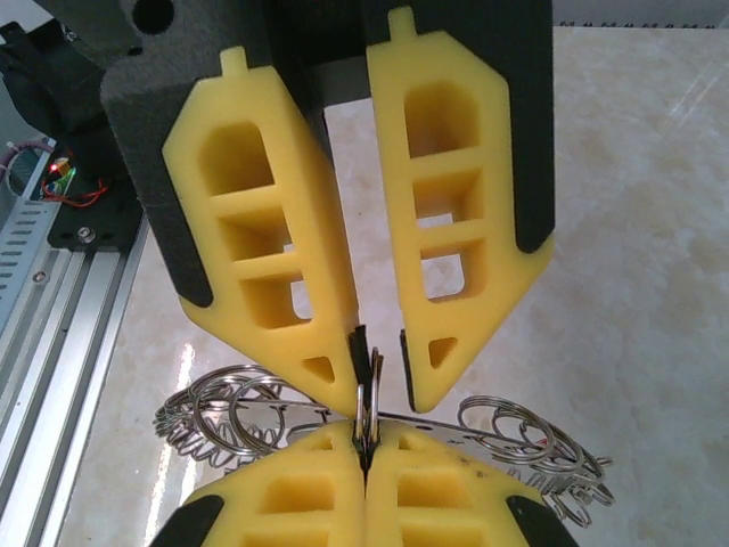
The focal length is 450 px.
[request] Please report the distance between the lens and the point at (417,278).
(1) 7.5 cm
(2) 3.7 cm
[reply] 1
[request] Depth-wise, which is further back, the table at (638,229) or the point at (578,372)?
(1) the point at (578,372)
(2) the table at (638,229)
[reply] 2
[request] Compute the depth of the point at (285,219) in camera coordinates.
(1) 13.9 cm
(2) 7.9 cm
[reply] 2
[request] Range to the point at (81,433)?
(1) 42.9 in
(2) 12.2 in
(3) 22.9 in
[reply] 2
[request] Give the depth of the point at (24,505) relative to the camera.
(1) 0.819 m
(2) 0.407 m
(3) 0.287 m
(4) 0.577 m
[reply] 3
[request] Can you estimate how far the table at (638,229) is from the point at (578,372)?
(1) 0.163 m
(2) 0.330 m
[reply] 1
